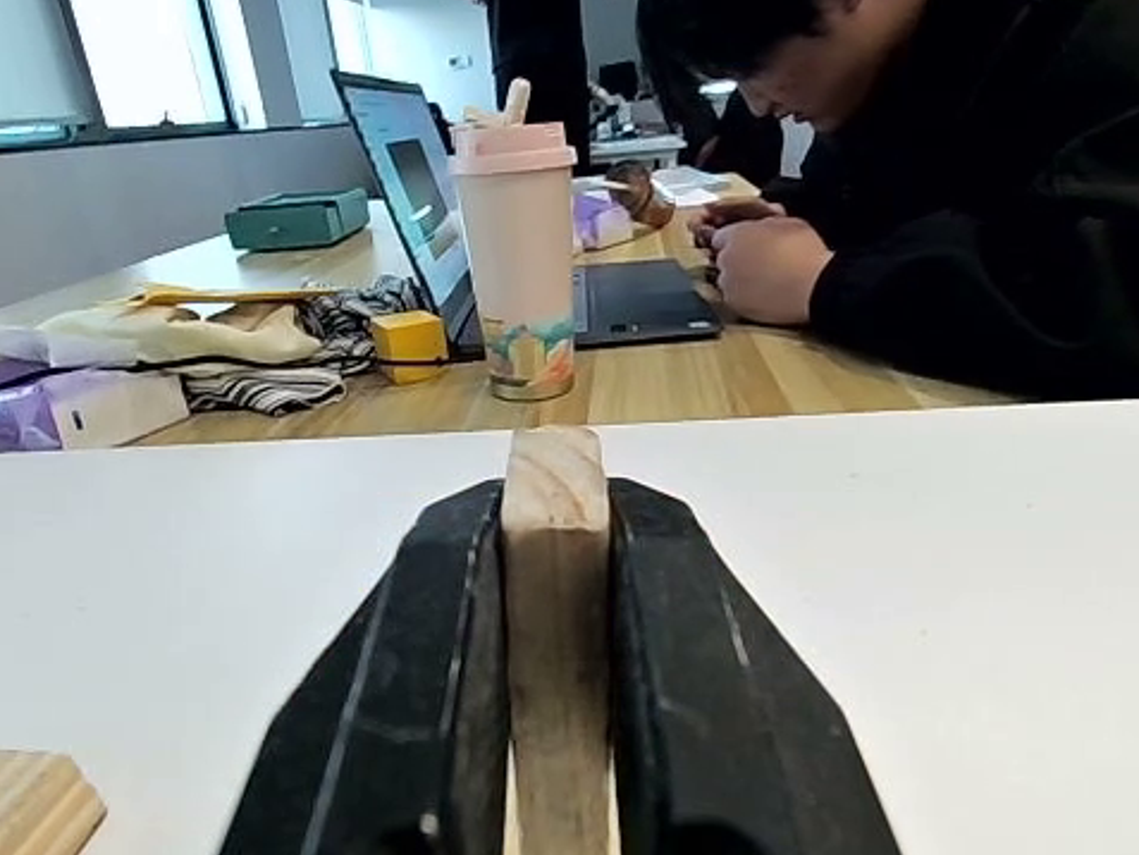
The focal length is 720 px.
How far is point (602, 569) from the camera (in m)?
0.083
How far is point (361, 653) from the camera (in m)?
0.066
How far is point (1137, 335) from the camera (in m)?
0.417
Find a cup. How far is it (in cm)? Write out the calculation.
Position in the image: (512, 173)
Endpoints: (513, 127), (513, 400)
Span in the image = 400 - 127 = 273 px
Actual span ≈ 17.5 cm
Depth = focal length × actual span / span in the image = 720 × 17.5 / 273 = 46.2 cm
